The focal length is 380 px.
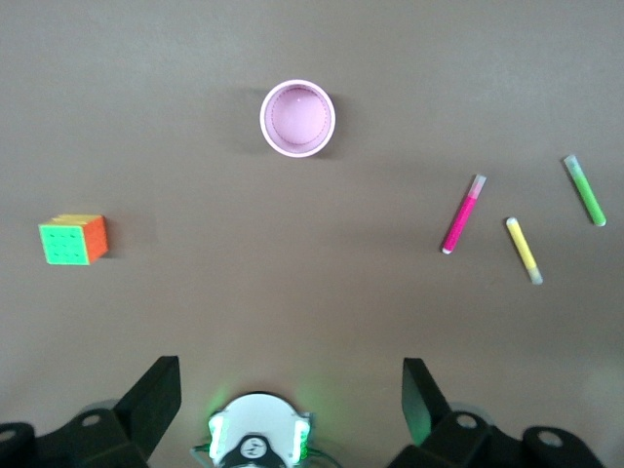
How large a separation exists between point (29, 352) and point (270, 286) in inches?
17.84

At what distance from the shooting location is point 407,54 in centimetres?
51.9

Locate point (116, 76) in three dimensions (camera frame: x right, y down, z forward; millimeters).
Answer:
(-275, -225, 520)

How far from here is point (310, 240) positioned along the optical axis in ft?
1.997

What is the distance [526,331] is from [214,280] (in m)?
0.562

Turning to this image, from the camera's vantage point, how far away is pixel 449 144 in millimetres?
563

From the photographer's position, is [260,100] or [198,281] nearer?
[260,100]

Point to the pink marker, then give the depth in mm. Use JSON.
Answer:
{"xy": [462, 214], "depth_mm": 593}

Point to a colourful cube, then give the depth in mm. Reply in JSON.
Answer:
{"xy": [73, 240], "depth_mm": 540}

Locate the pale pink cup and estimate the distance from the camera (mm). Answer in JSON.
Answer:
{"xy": [297, 118], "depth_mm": 537}

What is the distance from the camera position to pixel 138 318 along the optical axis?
650 millimetres

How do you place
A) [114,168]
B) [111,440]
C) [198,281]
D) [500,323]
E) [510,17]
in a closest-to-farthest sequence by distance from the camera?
1. [111,440]
2. [510,17]
3. [114,168]
4. [198,281]
5. [500,323]

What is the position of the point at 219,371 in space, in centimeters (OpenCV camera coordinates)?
(-17.4, 24.6, 69.2)

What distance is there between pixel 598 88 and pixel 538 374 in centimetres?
50.5

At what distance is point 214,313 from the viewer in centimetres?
65.0

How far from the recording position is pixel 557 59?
0.525 m

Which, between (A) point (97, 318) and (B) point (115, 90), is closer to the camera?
(B) point (115, 90)

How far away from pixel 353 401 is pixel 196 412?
0.303 metres

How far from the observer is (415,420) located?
12.8 cm

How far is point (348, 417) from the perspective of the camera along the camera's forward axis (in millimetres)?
736
